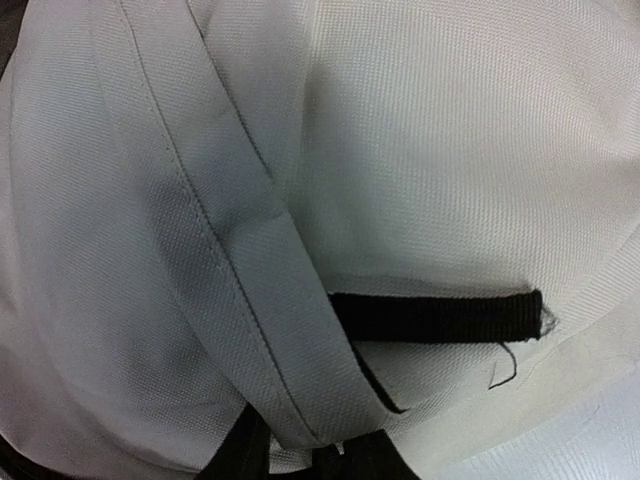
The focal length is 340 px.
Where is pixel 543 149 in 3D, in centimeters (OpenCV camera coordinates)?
(6.8, -2.5, 8.2)

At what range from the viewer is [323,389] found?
76mm

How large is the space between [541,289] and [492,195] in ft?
0.10

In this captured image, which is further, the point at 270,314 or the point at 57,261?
the point at 57,261

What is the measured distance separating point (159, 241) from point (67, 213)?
1.96 inches

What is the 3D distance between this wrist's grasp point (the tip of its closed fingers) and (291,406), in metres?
0.02

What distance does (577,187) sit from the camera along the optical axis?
8.0cm

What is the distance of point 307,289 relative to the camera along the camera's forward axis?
81 millimetres

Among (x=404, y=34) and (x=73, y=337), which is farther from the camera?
(x=73, y=337)

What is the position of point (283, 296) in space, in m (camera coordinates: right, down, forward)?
(-0.007, 0.015, 0.081)

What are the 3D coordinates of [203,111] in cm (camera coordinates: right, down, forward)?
(-3.1, -3.5, 9.0)

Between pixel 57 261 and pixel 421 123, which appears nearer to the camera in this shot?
pixel 421 123

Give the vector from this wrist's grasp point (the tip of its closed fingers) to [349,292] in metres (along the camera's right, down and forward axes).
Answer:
(0.010, -0.035, 0.000)

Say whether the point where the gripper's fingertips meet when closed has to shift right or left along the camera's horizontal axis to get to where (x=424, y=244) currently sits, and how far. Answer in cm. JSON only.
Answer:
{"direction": "right", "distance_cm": 2.9}

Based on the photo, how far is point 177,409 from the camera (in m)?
0.10

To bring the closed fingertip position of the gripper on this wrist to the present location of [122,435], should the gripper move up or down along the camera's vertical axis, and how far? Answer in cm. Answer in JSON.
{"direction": "down", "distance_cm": 3.5}

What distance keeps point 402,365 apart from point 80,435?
158mm

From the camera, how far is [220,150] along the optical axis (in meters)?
0.09

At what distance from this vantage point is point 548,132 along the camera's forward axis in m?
0.08

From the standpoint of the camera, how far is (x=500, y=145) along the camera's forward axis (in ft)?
0.27

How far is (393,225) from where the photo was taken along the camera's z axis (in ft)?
0.29

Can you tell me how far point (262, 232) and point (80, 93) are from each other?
3.59 inches

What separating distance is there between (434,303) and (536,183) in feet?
0.15

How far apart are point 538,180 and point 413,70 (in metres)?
0.05

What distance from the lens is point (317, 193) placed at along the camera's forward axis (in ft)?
0.31
